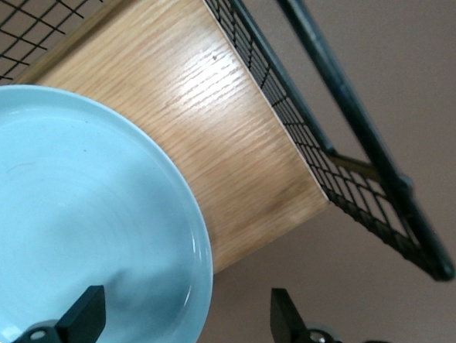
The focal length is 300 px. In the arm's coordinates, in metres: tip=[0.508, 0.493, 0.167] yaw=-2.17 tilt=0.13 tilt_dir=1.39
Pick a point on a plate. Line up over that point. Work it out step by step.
Plate: at (62, 224)
Where the gripper would land: (190, 296)
Gap right in the picture ≈ -0.076 m
Gap up in the picture ≈ 0.037 m
Picture right, in the arm's axes = (cos(yaw), sin(yaw)) = (cos(-2.17), sin(-2.17)) = (-0.564, -0.826)
Picture up, in the arm's axes = (-sin(yaw), cos(yaw)) = (0.826, -0.564)
Move = gap right × picture right + gap up × picture up = -0.076 × (-0.564, -0.826) + 0.037 × (0.826, -0.564) = (0.073, 0.042) m
Goal = tip + move = (0.508, 0.493) + (0.073, 0.042) = (0.581, 0.535) m
Length of the move = √(0.073² + 0.042²) = 0.084 m
Lined up before moving (within 0.02 m)? 0.084 ≥ 0.02, so no
